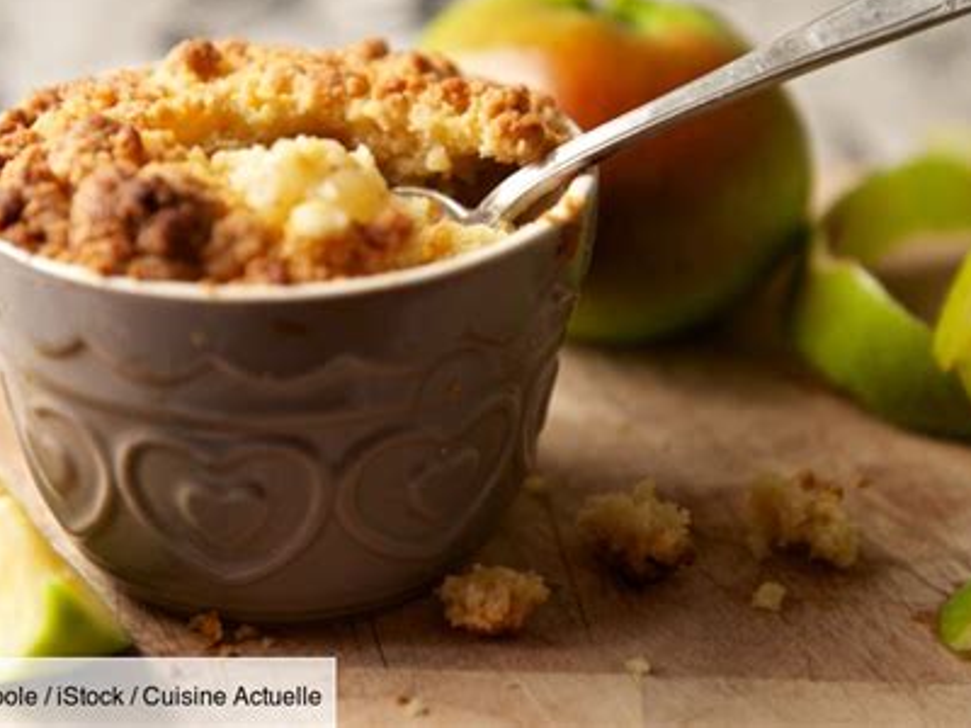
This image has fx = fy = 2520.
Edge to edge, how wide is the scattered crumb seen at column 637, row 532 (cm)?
1.9 cm
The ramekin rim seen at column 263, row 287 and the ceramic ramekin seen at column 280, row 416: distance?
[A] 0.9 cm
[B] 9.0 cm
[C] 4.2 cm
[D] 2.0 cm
D
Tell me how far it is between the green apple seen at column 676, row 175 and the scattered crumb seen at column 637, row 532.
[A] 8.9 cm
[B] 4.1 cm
A
